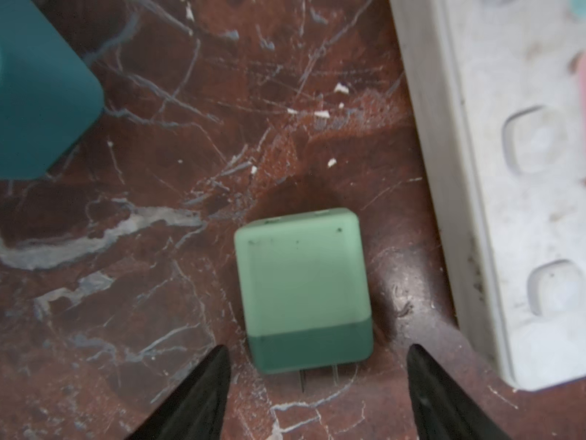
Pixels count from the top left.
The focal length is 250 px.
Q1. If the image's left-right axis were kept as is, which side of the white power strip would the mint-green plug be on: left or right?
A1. left

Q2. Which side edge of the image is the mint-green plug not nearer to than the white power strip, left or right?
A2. right

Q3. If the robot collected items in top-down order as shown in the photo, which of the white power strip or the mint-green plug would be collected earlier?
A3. the white power strip

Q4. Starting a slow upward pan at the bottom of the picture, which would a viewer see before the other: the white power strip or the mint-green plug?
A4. the mint-green plug

